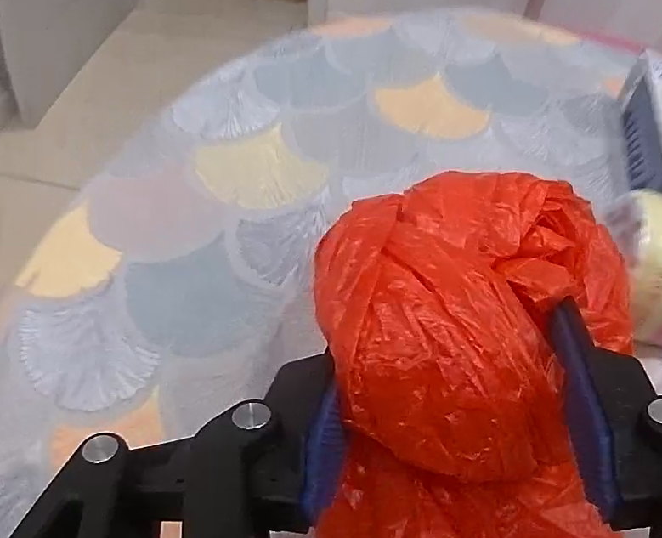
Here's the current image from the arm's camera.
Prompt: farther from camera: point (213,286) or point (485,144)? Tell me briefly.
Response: Point (485,144) is farther.

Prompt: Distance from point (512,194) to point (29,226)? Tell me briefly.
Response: Close to 50.4 inches.

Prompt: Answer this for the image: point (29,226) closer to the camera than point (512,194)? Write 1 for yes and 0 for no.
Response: 0

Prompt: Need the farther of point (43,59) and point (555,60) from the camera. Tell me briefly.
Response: point (43,59)

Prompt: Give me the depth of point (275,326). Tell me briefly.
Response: Close to 7.3 inches.

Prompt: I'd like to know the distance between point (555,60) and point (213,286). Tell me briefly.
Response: About 10.2 inches, straight-line.

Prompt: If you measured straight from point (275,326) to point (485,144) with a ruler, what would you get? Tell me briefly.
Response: About 5.6 inches apart.

